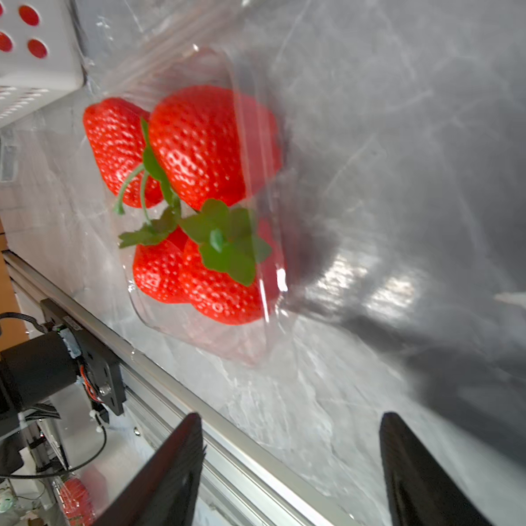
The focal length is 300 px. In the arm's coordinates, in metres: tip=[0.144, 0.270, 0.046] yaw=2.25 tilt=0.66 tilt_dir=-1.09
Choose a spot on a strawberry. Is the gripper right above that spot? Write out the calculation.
Strawberry: at (195, 142)
Spot straight below the gripper: (346, 369)
Error right in the picture ≈ -0.044 m
Error up in the picture ≈ 0.081 m
Picture right, in the arm's axes = (cos(yaw), sin(yaw)) = (cos(2.25), sin(2.25)) = (-0.628, 0.778)
Picture up, in the arm's axes = (-sin(yaw), cos(yaw)) = (-0.778, -0.628)
Move = error right · picture right + error up · picture up = -0.044 · (-0.628, 0.778) + 0.081 · (-0.778, -0.628) = (-0.035, -0.085) m
New position = tip + move = (0.144, 0.270) + (-0.035, -0.085) = (0.109, 0.185) m
Length of the move = √((-0.035)² + (-0.085)²) = 0.092 m
Lined up (within 0.02 m)? 0.092 ≥ 0.02, so no
